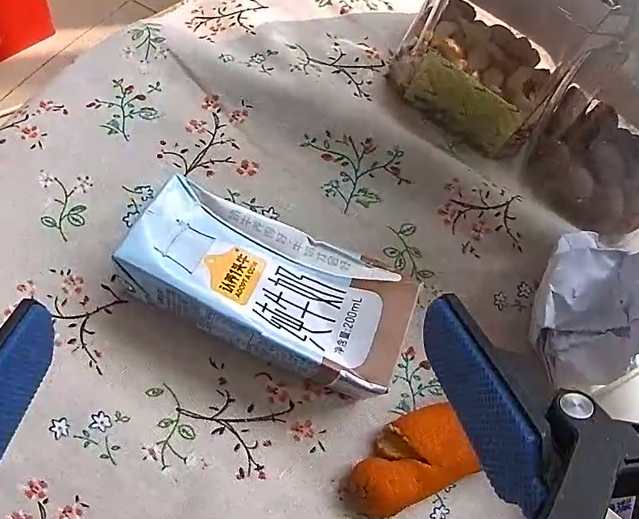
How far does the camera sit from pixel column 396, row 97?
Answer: Looks like 27.6 cm.
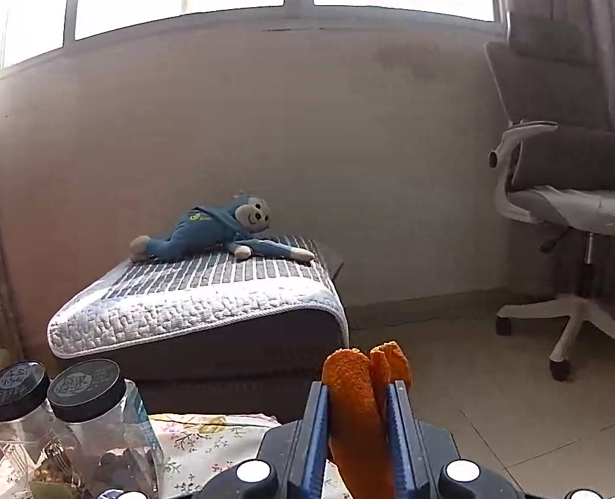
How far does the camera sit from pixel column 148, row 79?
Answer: Looks like 110.3 cm.
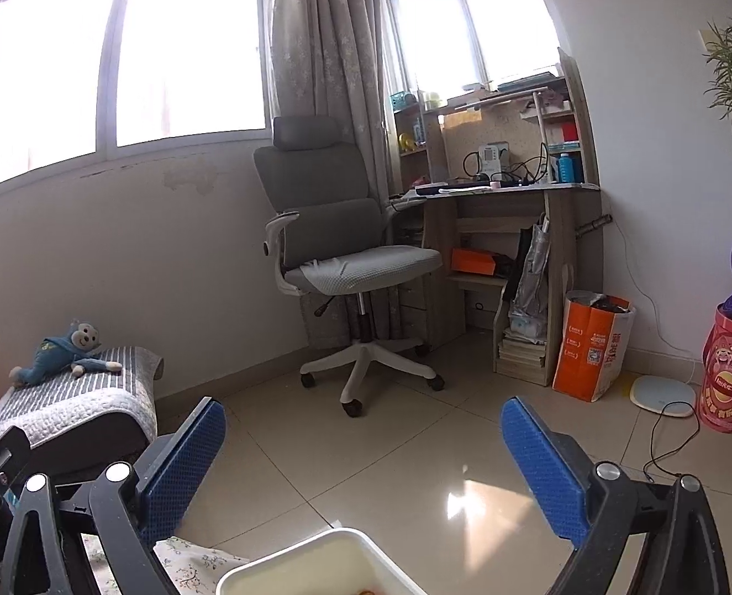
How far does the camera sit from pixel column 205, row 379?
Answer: Looks like 128.0 cm.
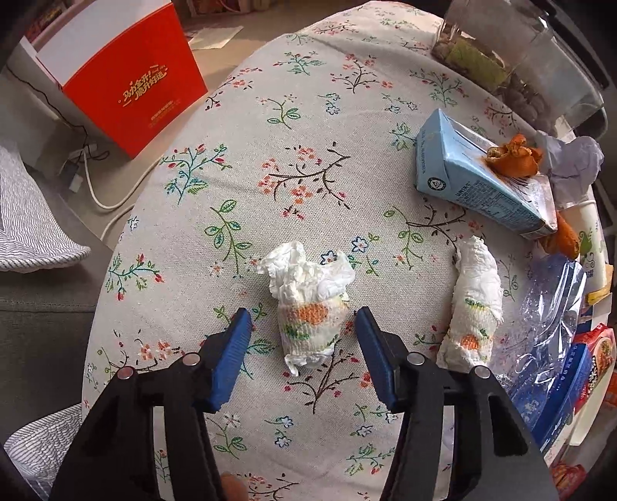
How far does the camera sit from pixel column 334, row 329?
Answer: Looks like 10.5 cm.
